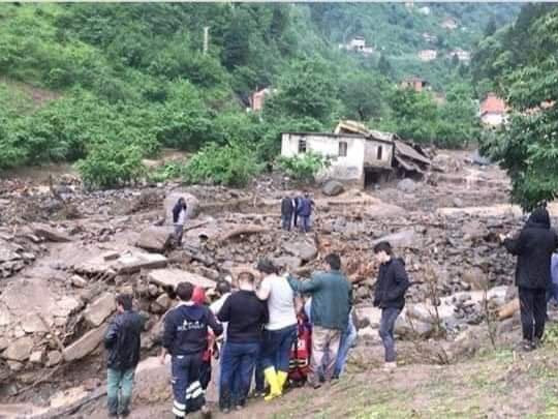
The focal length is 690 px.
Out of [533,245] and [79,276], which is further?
[79,276]

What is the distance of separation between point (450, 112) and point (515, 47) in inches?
374

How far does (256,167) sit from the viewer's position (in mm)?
37387

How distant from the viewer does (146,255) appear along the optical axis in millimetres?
16777

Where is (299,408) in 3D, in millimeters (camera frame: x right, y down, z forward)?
(226, 2214, 7739)

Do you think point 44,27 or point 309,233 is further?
point 44,27

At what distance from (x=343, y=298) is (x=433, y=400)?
1861mm

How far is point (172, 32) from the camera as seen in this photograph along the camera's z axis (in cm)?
6364

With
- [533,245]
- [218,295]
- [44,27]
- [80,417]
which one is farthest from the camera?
[44,27]

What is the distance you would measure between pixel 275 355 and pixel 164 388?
305cm

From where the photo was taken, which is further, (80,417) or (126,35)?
(126,35)

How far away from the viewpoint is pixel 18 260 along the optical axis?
643 inches

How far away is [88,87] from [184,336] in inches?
1734

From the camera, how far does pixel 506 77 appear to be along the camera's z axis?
1913cm

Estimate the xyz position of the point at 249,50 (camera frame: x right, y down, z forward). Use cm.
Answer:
(-285, -1547, 6760)

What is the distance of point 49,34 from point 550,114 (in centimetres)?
4471

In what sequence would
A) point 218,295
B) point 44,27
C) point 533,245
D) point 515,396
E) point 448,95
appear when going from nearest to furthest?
point 515,396 → point 533,245 → point 218,295 → point 44,27 → point 448,95

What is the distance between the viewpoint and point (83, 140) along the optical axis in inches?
1455

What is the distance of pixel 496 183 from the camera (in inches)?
1747

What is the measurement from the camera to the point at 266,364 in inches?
327

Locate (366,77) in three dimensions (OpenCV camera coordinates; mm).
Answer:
(8844, -13394, 69959)

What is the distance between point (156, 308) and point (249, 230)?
6.62m

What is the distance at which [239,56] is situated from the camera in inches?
2631
